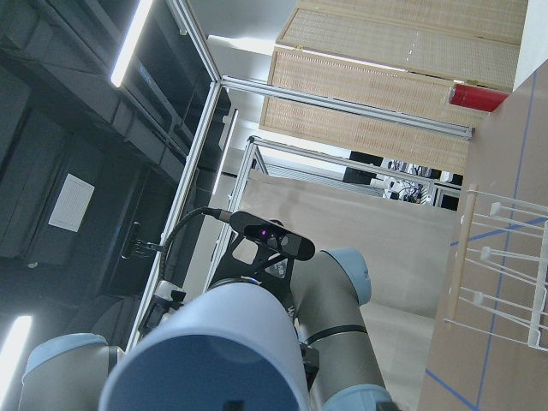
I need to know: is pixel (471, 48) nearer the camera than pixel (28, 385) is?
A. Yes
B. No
B
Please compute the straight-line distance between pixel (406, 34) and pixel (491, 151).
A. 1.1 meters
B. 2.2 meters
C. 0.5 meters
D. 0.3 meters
A
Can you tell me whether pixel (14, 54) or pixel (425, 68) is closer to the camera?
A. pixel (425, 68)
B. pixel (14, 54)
A
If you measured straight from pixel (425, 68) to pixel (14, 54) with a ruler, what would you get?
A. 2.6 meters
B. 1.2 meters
A
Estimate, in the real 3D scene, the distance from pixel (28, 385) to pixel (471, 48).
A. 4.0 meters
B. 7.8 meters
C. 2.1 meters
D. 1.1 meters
C
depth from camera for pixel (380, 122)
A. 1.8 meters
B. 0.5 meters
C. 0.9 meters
A
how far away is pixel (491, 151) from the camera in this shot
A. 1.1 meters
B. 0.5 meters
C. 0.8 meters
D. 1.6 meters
A
